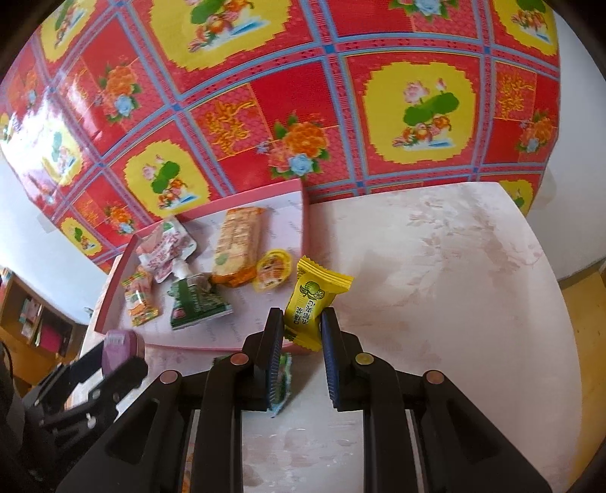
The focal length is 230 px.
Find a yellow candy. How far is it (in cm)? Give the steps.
Position in the image: (312, 301)
Edges: (294, 343), (326, 268)
Size in pixels = √((326 − 294)² + (343 − 268)²) = 82 px
Physical size ≈ 4.3 cm
Distance from the camera = focal length × physical size / size in pixels = 230 × 4.3 / 82 = 12.1 cm
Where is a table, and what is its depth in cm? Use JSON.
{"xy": [435, 265], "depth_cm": 16.5}
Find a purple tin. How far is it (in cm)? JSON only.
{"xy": [119, 347], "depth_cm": 12.1}
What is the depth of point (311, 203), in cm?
26.0
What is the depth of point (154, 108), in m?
0.159
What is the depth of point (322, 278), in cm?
11.6
